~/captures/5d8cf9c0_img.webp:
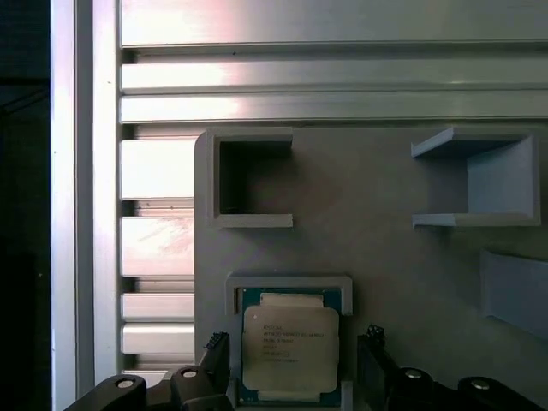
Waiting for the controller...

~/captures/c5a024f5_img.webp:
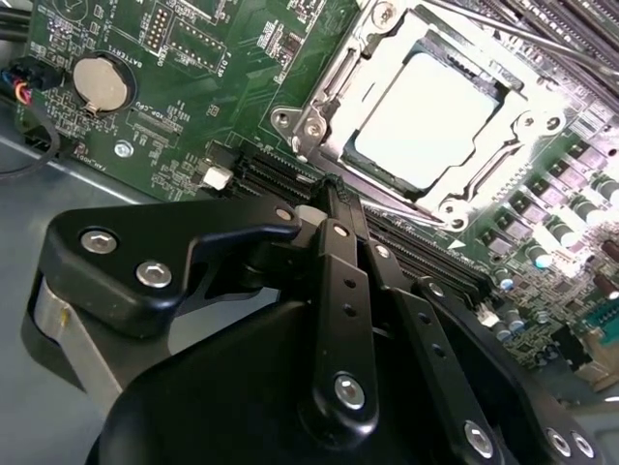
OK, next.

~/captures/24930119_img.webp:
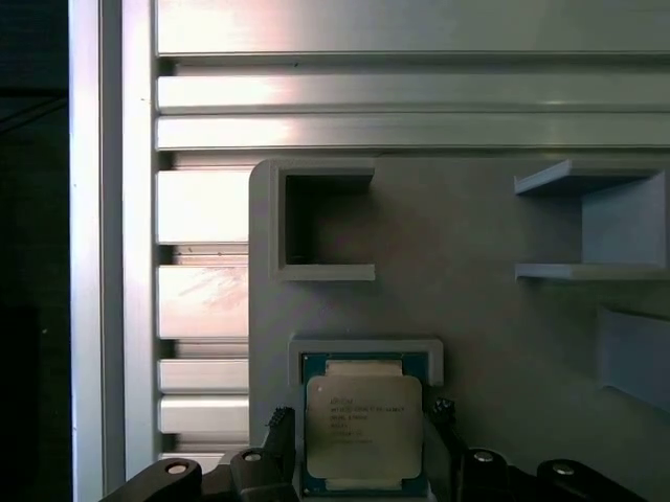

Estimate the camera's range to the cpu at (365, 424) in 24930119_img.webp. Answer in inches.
6.0 inches
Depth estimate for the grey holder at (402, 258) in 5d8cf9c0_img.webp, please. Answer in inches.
6.5 inches
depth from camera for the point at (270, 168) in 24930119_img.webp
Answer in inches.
5.2 inches
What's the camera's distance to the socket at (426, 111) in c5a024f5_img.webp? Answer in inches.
5.7 inches
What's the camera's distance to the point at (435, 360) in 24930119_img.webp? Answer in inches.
6.1 inches
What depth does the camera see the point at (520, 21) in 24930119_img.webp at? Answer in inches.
6.8 inches
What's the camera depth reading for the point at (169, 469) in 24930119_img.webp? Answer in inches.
3.9 inches
